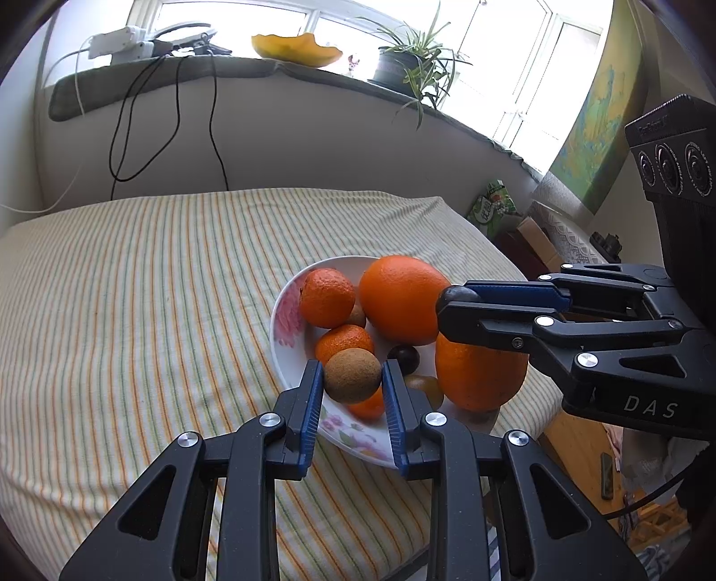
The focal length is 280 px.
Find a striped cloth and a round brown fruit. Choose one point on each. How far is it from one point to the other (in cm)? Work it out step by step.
Striped cloth: at (135, 309), depth ≈ 16.7 cm
Round brown fruit: at (351, 374), depth ≈ 11.3 cm
Offset in the image plane ≈ 17.3 cm
Depth offset = 16.7 − 11.3 = 5.4 cm
Distance = √(offset in the image plane² + depth offset²) = √(17.3² + 5.4²) = 18.1 cm
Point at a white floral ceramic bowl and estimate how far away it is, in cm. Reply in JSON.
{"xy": [366, 440], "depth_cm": 13.4}
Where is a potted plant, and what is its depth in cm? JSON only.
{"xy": [416, 67], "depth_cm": 38.6}
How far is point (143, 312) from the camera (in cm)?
16.9
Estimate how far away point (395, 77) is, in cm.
47.4
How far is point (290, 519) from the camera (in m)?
0.108
